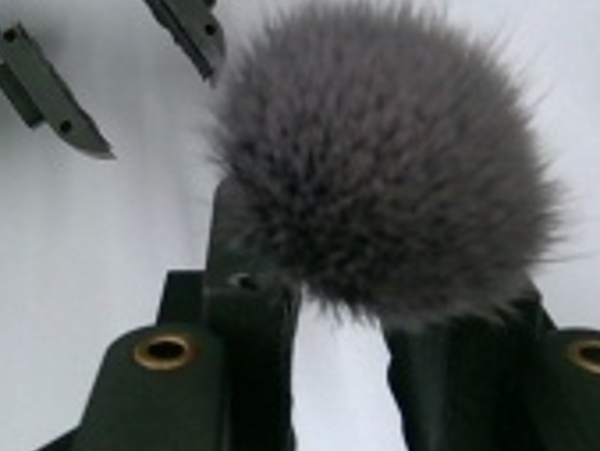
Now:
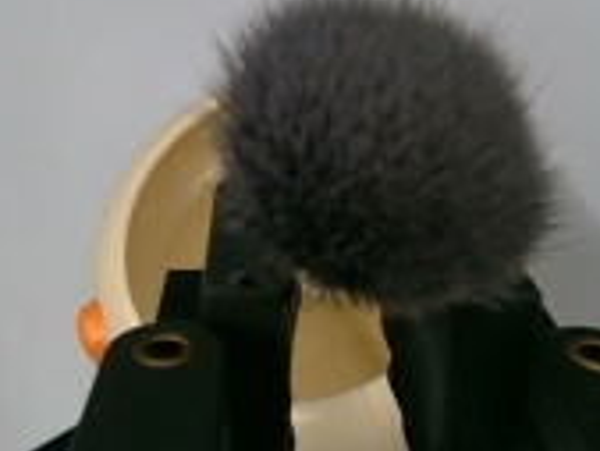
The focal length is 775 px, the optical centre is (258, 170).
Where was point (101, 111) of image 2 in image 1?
out of view
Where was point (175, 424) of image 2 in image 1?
on the gripper
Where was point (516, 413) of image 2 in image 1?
on the gripper
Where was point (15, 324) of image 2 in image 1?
[517, 80]
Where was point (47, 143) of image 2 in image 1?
out of view
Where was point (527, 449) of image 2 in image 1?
on the gripper
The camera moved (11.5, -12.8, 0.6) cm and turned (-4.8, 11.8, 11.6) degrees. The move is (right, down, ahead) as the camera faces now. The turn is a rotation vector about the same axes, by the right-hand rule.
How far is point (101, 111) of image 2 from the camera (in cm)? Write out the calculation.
Same point in image 1: out of view, so can't triangulate
Depth by eye ≈ 32.8 cm
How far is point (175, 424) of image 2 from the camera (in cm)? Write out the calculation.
Same point in image 1: it moves with the camera, so can't triangulate
Depth by eye ≈ 6.3 cm
